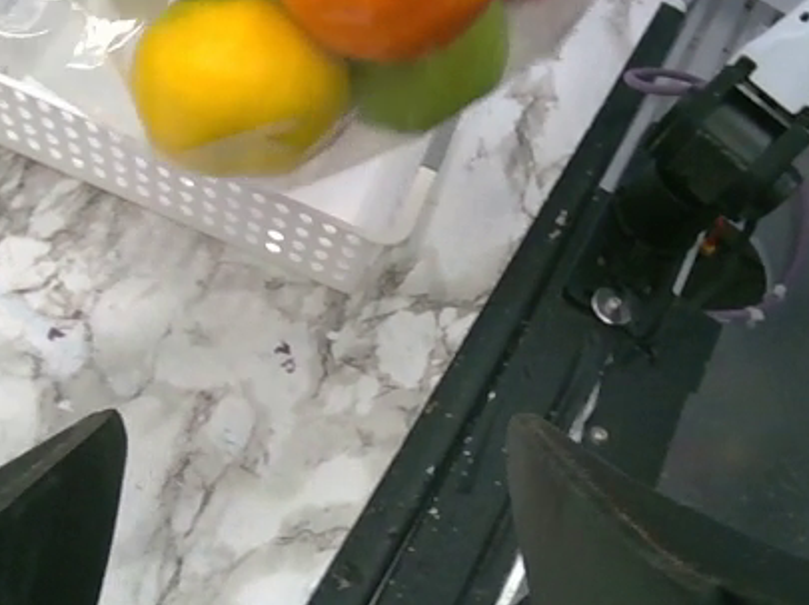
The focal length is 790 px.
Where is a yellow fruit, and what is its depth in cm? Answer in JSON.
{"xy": [234, 90], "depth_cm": 24.6}
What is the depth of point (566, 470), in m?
0.11
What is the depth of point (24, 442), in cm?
43.4
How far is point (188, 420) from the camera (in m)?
0.46
